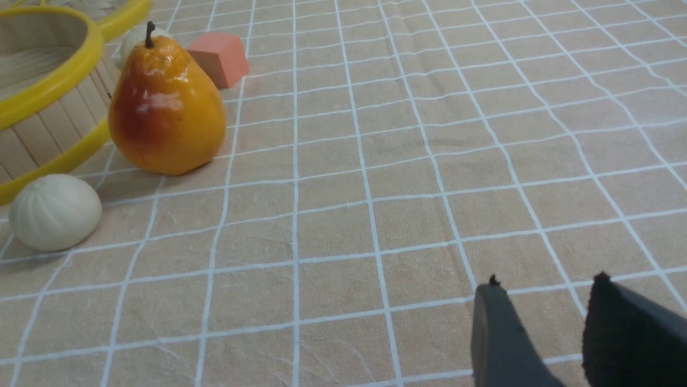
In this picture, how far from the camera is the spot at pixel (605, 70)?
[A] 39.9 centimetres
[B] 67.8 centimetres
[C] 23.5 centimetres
[A]
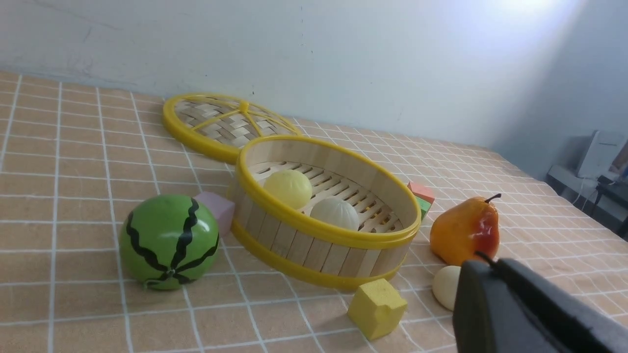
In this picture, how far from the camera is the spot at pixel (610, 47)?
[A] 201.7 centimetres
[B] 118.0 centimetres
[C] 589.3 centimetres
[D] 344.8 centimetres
[B]
